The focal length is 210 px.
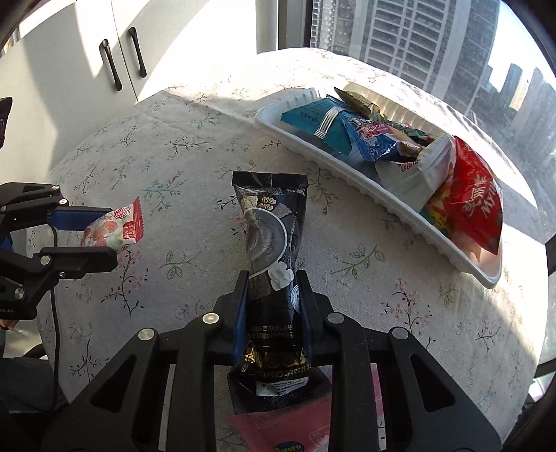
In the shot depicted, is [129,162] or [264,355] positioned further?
[129,162]

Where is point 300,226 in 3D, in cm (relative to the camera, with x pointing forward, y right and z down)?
(12.5, 1.7, 0.2)

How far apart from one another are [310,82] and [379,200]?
0.269 m

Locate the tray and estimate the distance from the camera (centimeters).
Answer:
[347, 173], 14.9 centimeters

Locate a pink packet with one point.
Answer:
(288, 427)

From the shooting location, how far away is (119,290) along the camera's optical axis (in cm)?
12.7

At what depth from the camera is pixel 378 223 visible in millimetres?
158

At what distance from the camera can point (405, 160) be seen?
0.152 metres

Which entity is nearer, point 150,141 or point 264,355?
point 264,355

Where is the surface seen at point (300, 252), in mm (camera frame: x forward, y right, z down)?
(146, 20, 20)

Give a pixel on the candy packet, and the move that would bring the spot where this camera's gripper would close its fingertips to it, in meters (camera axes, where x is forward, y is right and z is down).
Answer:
[113,228], offset (-0.017, -0.103, -0.033)

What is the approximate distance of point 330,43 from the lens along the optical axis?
1.598ft

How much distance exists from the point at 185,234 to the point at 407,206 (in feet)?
0.540

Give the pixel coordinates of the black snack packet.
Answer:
(271,226)

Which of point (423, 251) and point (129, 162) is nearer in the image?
point (423, 251)

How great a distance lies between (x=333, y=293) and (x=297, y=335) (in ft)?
0.177

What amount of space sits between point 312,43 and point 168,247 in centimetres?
74.1

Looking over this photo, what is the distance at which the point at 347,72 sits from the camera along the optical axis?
0.359 m

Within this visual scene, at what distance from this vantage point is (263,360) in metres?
0.081

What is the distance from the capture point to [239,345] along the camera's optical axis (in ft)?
0.242

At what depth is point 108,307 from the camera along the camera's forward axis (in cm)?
11.9
